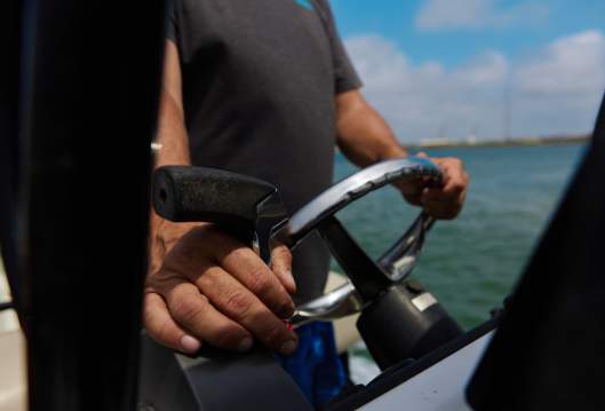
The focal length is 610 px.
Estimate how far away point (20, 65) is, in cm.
38.6
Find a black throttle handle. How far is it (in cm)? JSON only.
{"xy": [219, 202], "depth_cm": 54.3}
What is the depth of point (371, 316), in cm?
79.7
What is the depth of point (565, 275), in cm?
37.2
